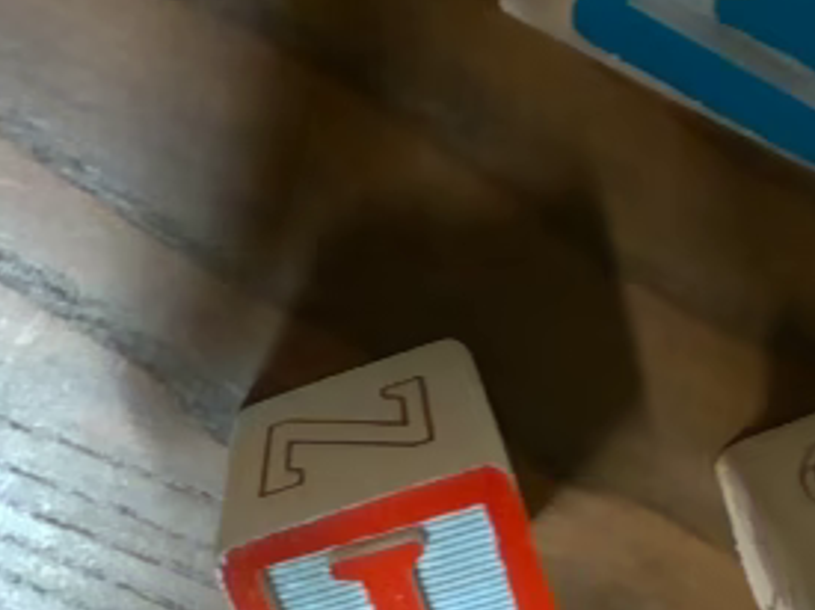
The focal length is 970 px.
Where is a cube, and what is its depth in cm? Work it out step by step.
Position in the image: (380, 570)
Edge pixels: (235, 607), (525, 511)
Size in pixels = √((525 − 235)² + (607 − 511)²) = 305 px
True size ≈ 3.0 cm
Depth = focal length × true size ÷ size in pixels = 970 × 3.0 ÷ 305 = 9.5 cm
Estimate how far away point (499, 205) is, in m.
0.11
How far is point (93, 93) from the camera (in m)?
0.10
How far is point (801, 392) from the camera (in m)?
0.12
